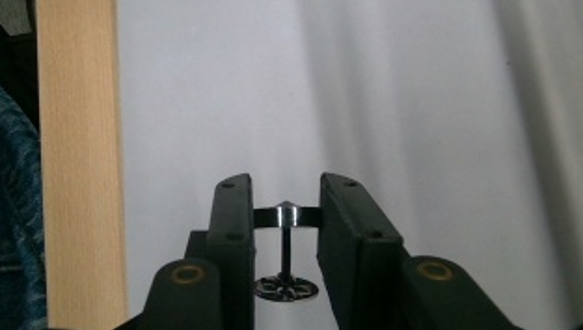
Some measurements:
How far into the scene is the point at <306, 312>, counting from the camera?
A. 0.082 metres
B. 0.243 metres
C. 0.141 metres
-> C
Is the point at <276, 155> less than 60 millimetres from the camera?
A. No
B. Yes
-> A
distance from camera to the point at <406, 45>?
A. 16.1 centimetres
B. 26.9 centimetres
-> A
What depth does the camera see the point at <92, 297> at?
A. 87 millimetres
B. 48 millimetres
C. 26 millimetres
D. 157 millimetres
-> D
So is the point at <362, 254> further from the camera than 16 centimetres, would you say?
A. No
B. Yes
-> A
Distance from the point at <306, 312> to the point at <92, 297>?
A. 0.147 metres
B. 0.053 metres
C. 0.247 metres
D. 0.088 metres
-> D
